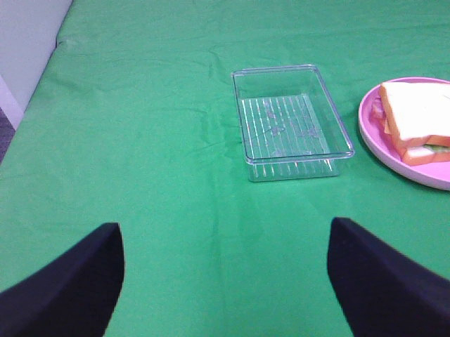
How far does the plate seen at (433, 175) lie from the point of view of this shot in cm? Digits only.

44.8

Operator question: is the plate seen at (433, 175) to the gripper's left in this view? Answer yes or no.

No.

